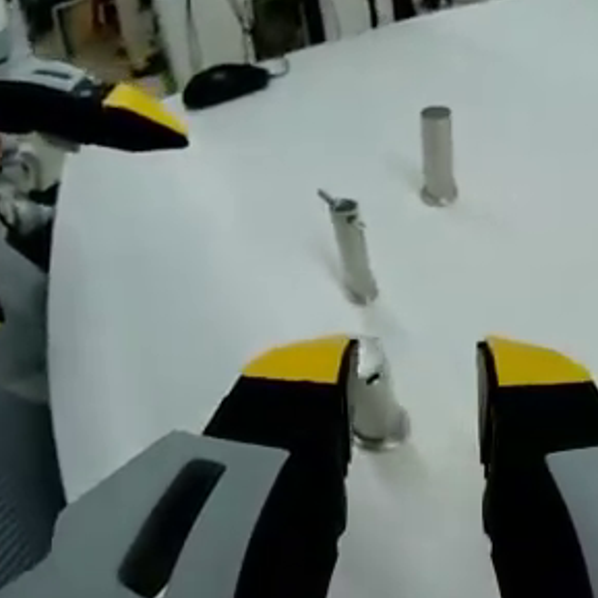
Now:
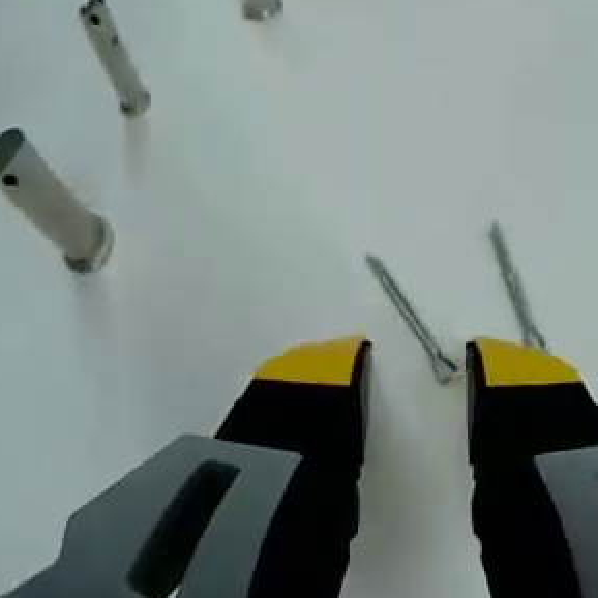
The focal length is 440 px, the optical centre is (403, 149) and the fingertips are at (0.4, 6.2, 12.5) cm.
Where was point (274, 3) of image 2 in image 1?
[452, 188]
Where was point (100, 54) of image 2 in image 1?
[344, 252]
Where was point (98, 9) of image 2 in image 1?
[354, 209]
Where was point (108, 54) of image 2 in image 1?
[354, 250]
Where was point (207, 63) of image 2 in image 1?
[414, 248]
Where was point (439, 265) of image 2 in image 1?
out of view
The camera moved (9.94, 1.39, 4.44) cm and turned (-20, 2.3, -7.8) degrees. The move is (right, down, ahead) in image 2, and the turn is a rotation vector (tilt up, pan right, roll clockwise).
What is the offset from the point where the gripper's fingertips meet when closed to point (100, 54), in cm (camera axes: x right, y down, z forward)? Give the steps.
Match in image 1: (344, 252)
Lens distortion: too large to triangulate
Depth by eye ≈ 16.0 cm
Right of the camera ≈ -13.6 cm
Down from the camera ≈ -4.2 cm
From the fingertips = (right, down, depth) - fingertips = (-13.6, -4.2, 16.0) - (0.4, 6.2, 12.5) = (-14.0, -10.4, 3.5) cm
Would the fingertips close on that exact spot? no
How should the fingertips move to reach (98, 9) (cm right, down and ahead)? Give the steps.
Match in image 1: (354, 209)
Lens distortion: too large to triangulate
Depth by eye ≈ 14.6 cm
Right of the camera ≈ -12.9 cm
Down from the camera ≈ -5.9 cm
From the fingertips = (right, down, depth) - fingertips = (-12.9, -5.9, 14.6) - (0.4, 6.2, 12.5) = (-13.3, -12.1, 2.1) cm
Would the fingertips close on that exact spot? no
